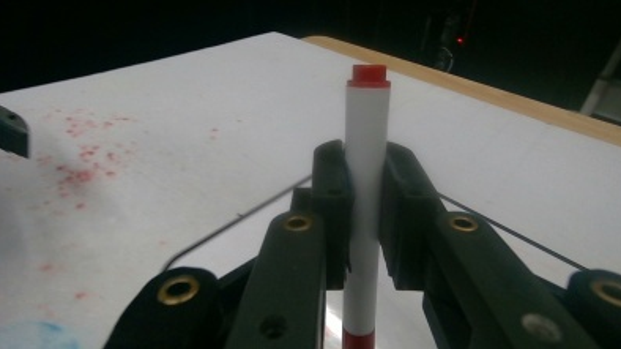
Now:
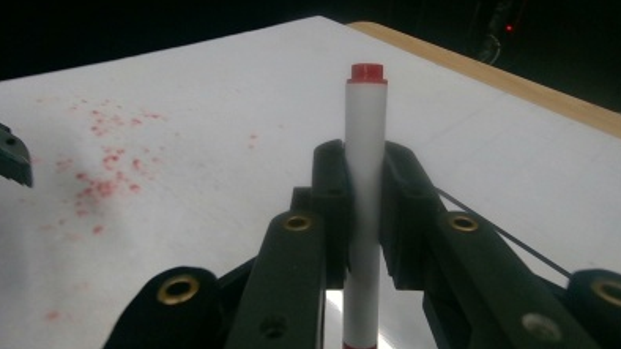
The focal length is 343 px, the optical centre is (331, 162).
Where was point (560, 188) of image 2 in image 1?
[471, 152]
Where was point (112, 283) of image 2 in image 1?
[96, 242]
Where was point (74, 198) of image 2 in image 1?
[56, 184]
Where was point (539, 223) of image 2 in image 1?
[452, 177]
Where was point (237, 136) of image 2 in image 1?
[200, 130]
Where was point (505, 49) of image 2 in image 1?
[457, 59]
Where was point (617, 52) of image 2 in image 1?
[553, 57]
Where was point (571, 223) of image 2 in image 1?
[477, 176]
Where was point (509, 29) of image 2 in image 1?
[460, 41]
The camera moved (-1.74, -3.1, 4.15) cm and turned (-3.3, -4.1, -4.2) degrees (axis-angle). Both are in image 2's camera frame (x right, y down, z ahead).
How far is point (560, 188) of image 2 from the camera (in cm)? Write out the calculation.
Same point in image 1: (471, 152)
Lens distortion: small
Corrected for the turn = (471, 152) rotated by (3.3, 4.1, 4.2) degrees = (502, 143)
Disparity in x = 502 − 560 = -58 px
Pixels from centre = 502 − 331 = 171 px
Depth = (focal length × move right − pixels from centre × move ahead) / disparity = (343 × (-1.74) − 171 × 4.15) / (-58) = (-596.82 − 709.65) / (-58) = -1306.47 / (-58) = 22.5 cm
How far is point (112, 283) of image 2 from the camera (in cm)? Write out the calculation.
Same point in image 1: (96, 242)
Lens distortion: small
Corrected for the turn = (96, 242) rotated by (3.3, 4.1, 4.2) degrees = (128, 203)
Disparity in y = 203 − 283 = -80 px
Pixels from centre = 203 − 162 = 41 px
Depth = (focal length × move down − pixels from centre × move ahead) / disparity = (343 × (-3.1) − 41 × 4.15) / (-80) = (-1063.3 − 170.15) / (-80) = -1233.45 / (-80) = 15.4 cm
